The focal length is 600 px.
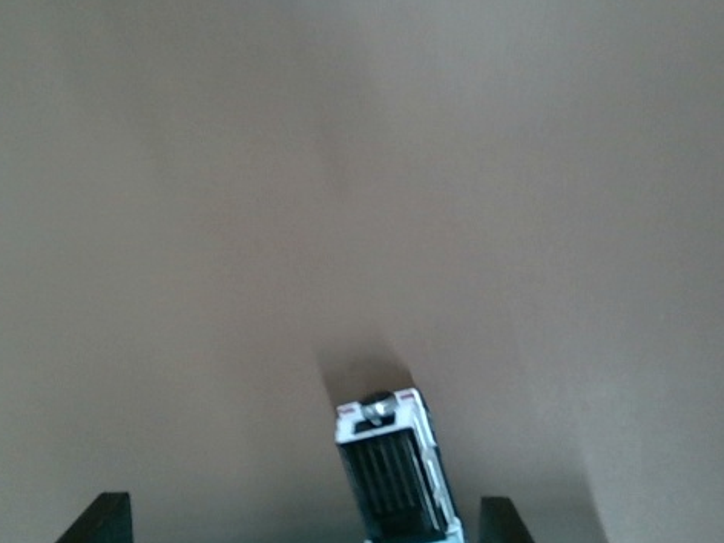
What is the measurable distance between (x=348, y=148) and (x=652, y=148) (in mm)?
128

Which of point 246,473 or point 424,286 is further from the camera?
point 246,473

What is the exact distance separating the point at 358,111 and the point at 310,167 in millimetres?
32

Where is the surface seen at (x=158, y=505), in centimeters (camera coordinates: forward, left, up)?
(30.3, 10.6, -12.3)

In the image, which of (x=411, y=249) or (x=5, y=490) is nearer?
(x=411, y=249)

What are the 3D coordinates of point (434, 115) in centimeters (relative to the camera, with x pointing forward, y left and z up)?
(25.7, -3.1, 6.7)

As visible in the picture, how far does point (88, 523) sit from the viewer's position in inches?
5.02

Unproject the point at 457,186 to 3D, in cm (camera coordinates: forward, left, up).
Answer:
(26.1, -4.2, 3.7)

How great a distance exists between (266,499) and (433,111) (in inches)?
8.05

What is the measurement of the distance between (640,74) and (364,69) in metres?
0.113

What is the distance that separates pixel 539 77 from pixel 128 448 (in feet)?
0.867

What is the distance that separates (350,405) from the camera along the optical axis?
0.909ft

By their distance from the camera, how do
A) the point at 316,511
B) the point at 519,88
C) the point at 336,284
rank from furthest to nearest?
the point at 316,511 → the point at 336,284 → the point at 519,88

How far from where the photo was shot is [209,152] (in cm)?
27.0

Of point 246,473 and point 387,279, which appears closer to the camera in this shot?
point 387,279

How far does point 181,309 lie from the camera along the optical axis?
0.285 metres

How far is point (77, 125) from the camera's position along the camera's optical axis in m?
0.275

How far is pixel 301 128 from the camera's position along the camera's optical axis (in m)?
0.264

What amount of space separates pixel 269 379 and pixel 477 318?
0.339 ft

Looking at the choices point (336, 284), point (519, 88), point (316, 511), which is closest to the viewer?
point (519, 88)

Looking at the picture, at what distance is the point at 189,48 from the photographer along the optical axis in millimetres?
263

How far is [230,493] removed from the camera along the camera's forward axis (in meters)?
0.298

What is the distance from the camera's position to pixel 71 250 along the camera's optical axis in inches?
11.25
